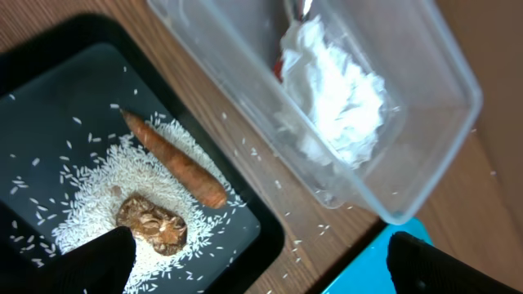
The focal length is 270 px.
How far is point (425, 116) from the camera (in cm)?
33.9
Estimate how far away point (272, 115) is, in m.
0.297
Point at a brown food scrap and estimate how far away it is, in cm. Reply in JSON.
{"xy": [157, 225], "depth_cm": 23.7}
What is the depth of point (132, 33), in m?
0.250
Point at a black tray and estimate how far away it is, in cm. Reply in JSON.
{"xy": [87, 35], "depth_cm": 22.8}
